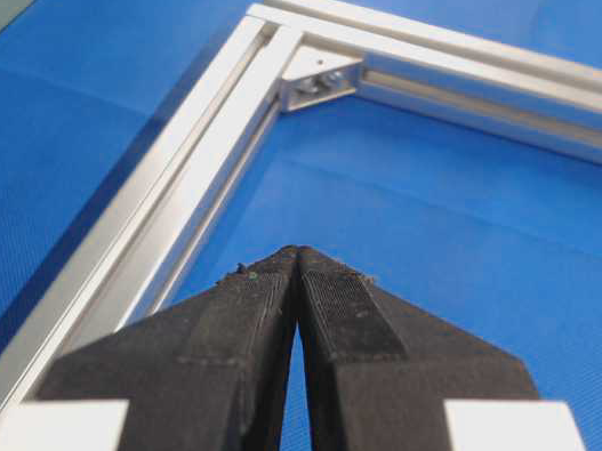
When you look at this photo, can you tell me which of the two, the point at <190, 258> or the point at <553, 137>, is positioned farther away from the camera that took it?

point at <553, 137>

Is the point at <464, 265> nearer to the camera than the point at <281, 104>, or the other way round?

point at <464, 265>

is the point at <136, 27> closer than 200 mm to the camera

No.

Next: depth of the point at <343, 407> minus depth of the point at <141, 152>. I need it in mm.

-246

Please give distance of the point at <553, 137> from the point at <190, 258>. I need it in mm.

171

